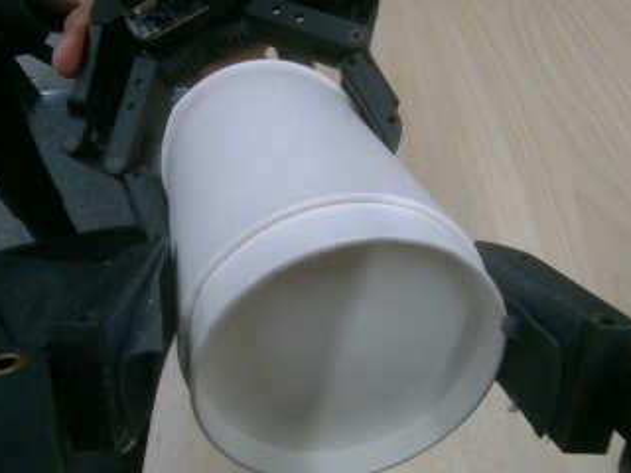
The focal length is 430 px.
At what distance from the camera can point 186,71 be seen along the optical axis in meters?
0.168

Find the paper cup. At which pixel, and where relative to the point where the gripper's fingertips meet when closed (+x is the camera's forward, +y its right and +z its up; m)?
(326, 296), offset (-0.038, 0.003, -0.004)

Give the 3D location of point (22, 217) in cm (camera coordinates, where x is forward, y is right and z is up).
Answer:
(46.6, -33.8, 2.2)

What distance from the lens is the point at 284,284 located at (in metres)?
0.072

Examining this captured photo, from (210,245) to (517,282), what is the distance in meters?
0.058

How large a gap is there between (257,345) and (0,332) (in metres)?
0.322

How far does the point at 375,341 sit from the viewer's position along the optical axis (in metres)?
0.081

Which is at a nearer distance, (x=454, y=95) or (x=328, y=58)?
(x=328, y=58)

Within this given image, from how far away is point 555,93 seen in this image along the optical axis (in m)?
0.317

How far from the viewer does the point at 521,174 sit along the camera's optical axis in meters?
0.279

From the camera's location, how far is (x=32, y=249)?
45.0 cm

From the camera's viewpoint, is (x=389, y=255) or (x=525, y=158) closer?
(x=389, y=255)

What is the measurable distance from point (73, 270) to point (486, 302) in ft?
1.255

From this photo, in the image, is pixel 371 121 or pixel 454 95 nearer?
pixel 371 121

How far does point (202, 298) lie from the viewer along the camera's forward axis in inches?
2.80

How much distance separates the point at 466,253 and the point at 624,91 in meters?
0.321

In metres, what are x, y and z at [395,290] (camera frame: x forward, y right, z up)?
(0.077, 0.014, -0.009)

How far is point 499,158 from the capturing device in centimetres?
28.7
